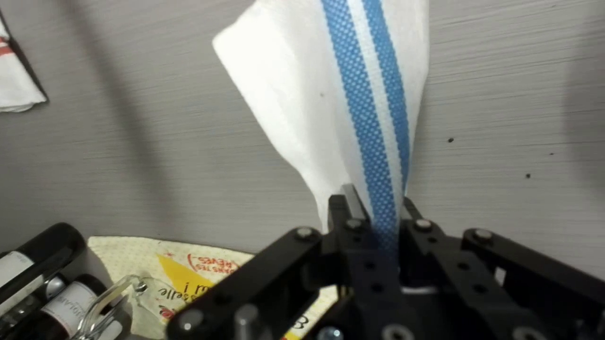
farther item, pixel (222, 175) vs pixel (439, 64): Pixel (222, 175)
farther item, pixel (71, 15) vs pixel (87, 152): Pixel (87, 152)
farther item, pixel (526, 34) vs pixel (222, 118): Pixel (222, 118)
